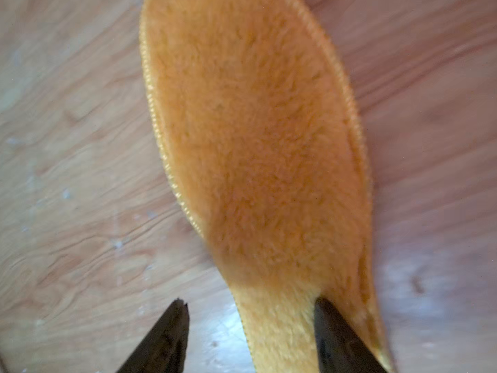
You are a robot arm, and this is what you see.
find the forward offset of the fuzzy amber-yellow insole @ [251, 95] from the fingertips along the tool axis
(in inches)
1.1 inches
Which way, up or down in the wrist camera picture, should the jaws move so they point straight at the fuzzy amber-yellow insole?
Up
